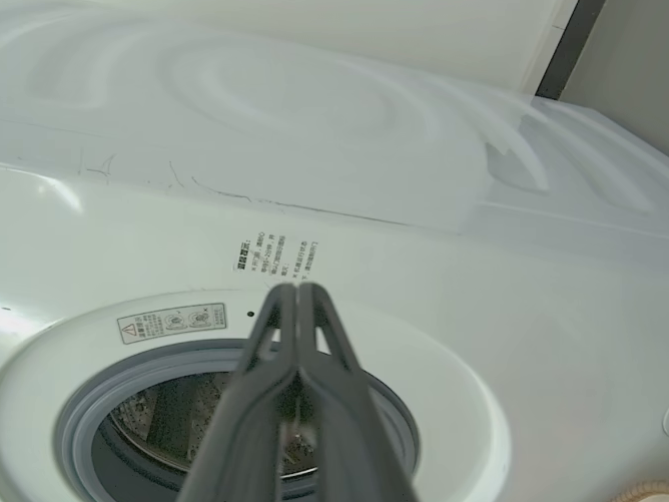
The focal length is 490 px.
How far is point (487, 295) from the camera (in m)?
0.34
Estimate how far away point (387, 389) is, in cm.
41.5
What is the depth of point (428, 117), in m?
0.54
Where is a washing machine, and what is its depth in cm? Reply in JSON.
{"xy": [43, 171], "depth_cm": 27.8}
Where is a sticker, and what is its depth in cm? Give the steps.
Location: (168, 322)
Edges: (119, 330), (224, 314)
Size in the image = √((224 - 119)² + (330 - 314)²) = 106 px
Actual size ≈ 8.1 cm
Distance from the camera = focal length × actual size / size in the image = 490 × 8.1 / 106 = 37.4 cm
